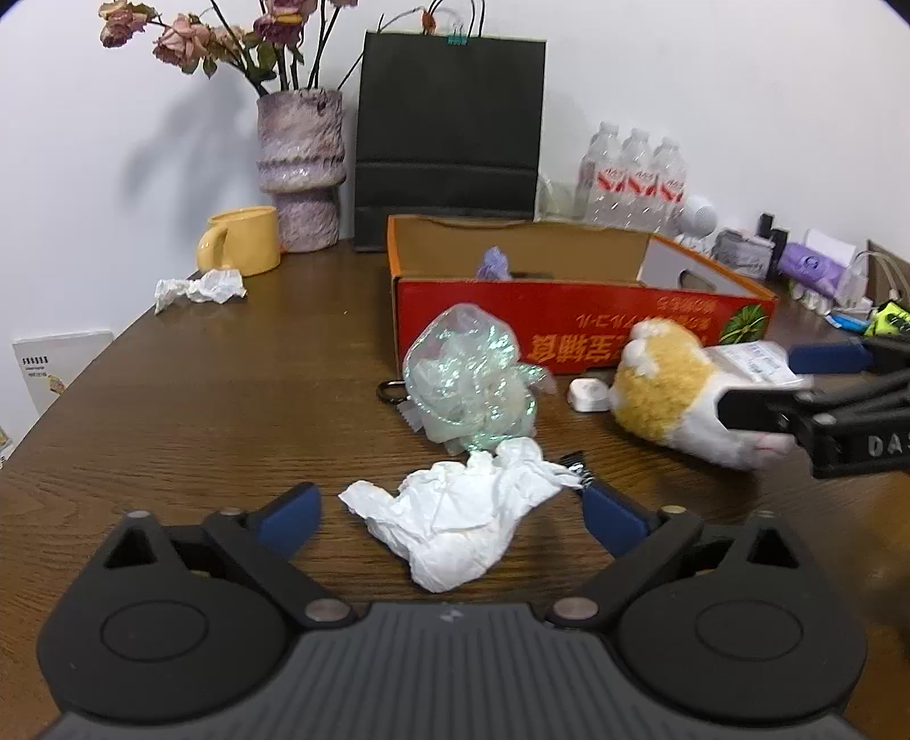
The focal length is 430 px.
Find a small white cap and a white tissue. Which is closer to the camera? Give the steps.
Small white cap: pixel (589, 394), depth ≈ 26.0 cm
White tissue: pixel (453, 517), depth ≈ 14.9 cm
Depths: 14.9 < 26.0
Closer: white tissue
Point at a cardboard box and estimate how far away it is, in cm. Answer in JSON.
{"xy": [573, 307], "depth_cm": 26.5}
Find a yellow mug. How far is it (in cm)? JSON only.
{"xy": [242, 237], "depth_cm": 44.7}
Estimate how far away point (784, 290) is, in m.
0.639
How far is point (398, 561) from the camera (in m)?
0.163
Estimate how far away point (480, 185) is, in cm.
54.2
